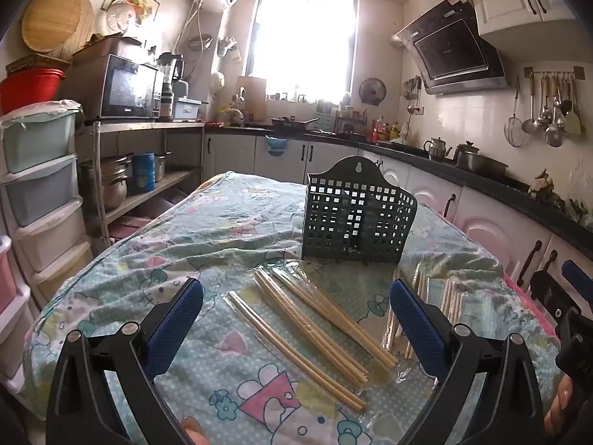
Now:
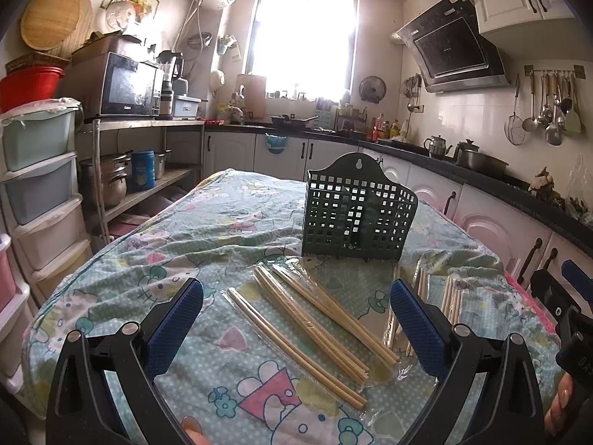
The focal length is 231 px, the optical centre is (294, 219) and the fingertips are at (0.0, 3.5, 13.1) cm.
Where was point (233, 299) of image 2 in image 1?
[234, 303]
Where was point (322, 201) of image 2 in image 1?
[322, 205]
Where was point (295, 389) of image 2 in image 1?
[294, 391]
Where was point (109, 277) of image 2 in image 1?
[111, 280]
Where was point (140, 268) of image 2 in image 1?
[141, 271]
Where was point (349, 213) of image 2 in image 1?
[349, 216]
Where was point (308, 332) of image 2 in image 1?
[308, 335]
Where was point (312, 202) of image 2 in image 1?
[312, 206]
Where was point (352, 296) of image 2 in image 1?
[352, 300]
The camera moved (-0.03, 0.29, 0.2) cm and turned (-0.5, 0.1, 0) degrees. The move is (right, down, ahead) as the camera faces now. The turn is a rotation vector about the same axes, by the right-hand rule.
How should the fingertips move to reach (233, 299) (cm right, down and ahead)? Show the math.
Match in image 1: (234, 303)
Lens distortion: small
With the camera's turn undone = (234, 303) rotated by (0.5, -0.1, 0) degrees = (234, 301)
Disparity in y = 301 - 299 = 2 px, too small to triangulate
Depth ≈ 24.6 cm
Right of the camera ≈ -7.0 cm
Down from the camera ≈ 9.2 cm
From the fingertips = (right, down, depth) - fingertips = (-7.0, 9.2, 24.6) - (0.0, 3.5, 13.1) = (-7.0, 5.7, 11.5) cm
Between the fingers? no
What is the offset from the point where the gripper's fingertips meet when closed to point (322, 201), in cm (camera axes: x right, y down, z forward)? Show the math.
Match in image 1: (322, 205)
Lens distortion: small
With the camera's turn undone = (322, 205) rotated by (0.5, -0.1, 0) degrees = (322, 203)
Disparity in y = 203 - 201 = 2 px, too small to triangulate
Depth ≈ 33.1 cm
Right of the camera = (x - centre x) · depth / focal length = (322 - 294) · 33.1 / 231 = 4.0 cm
Down from the camera = (y - centre y) · depth / focal length = (201 - 219) · 33.1 / 231 = -2.6 cm
From the fingertips = (right, down, depth) - fingertips = (4.0, -2.6, 33.1) - (0.0, 3.5, 13.1) = (4.0, -6.1, 20.0) cm
Between the fingers? no
